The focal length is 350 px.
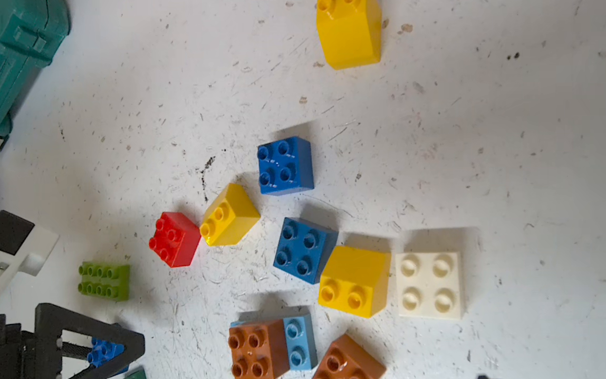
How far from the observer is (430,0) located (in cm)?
22.0

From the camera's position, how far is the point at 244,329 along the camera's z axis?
22.7 centimetres

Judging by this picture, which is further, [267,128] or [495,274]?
[267,128]

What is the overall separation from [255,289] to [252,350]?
0.152 ft

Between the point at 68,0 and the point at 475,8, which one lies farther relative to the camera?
the point at 68,0

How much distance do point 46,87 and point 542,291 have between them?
532 mm

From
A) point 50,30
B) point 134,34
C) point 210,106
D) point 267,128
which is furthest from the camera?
point 50,30

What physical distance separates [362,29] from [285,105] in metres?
0.075

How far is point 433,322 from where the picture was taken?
200 mm

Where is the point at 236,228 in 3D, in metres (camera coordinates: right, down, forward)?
(-0.048, 0.026, 0.253)

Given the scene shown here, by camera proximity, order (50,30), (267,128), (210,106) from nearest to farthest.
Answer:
(267,128), (210,106), (50,30)

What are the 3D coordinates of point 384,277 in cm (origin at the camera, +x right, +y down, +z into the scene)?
(4.7, 4.8, 20.6)

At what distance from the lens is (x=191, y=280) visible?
0.951 ft

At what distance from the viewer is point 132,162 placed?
1.120 ft

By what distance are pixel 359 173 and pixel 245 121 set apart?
4.08 inches

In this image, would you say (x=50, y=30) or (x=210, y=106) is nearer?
(x=210, y=106)

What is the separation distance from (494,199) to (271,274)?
0.149 metres

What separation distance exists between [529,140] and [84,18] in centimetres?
45.5

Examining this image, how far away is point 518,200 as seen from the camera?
18.8 centimetres

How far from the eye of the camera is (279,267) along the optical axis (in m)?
0.229

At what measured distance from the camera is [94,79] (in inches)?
15.16

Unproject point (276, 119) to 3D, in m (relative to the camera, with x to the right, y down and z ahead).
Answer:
(-0.020, -0.048, 0.266)

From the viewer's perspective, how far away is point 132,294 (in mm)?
324
